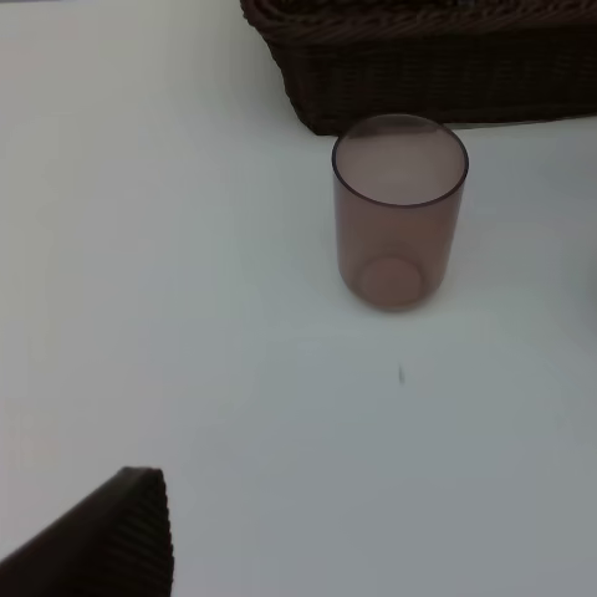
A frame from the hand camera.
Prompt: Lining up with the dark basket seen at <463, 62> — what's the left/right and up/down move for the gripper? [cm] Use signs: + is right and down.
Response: [4.9, -2.8]

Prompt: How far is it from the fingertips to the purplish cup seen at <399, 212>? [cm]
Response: 24.1

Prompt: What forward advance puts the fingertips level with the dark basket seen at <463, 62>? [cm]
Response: 39.7

